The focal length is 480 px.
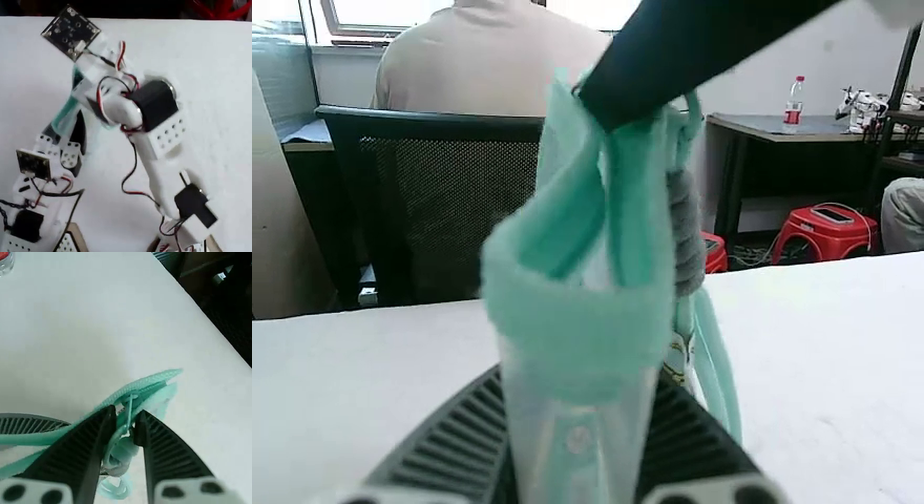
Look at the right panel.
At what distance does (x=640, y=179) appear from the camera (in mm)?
123
